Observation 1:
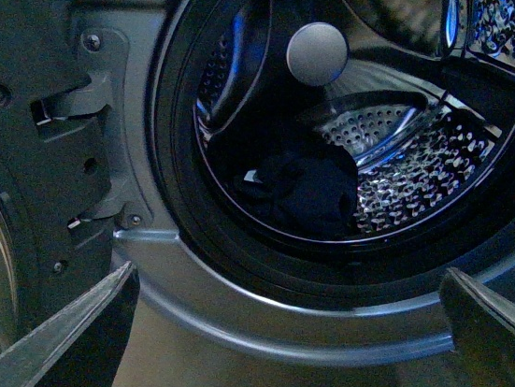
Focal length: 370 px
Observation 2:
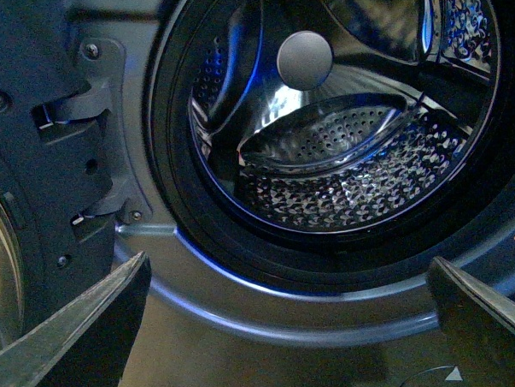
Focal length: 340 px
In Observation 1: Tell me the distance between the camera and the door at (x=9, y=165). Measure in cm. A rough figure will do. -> 19 centimeters.
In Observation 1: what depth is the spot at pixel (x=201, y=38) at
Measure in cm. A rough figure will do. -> 25 centimeters.
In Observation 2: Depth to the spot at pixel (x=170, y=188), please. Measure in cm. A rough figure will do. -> 30 centimeters.
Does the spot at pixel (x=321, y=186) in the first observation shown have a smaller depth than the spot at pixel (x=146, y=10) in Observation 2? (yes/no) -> No.
